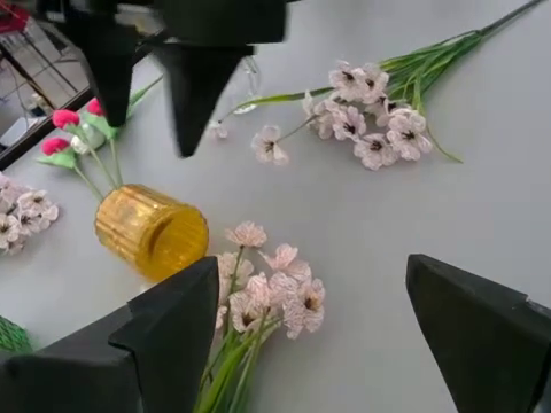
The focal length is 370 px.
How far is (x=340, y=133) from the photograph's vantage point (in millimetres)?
310

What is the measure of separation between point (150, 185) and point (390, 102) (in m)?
0.251

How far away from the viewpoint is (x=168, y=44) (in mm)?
180

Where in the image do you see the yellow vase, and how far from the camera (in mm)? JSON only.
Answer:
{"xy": [150, 233], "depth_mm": 254}

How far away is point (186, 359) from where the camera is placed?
80 millimetres

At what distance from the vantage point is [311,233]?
0.899 ft

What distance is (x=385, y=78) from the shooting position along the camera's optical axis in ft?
1.052

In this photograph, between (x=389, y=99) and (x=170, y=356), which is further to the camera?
(x=389, y=99)

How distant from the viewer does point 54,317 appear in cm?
30.4

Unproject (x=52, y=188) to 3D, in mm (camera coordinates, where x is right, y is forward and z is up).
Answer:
(-279, 462, 22)

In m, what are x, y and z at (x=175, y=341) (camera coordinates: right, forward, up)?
(-0.020, 0.074, -0.027)

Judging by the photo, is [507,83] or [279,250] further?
[507,83]

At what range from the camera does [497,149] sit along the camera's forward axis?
269 millimetres

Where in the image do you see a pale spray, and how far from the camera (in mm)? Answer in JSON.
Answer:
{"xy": [268, 286], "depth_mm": 194}

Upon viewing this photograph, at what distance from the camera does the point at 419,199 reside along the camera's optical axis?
0.263 meters

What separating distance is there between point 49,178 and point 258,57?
323 mm

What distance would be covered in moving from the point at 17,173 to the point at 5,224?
7.63 inches

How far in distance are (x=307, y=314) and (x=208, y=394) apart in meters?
0.065
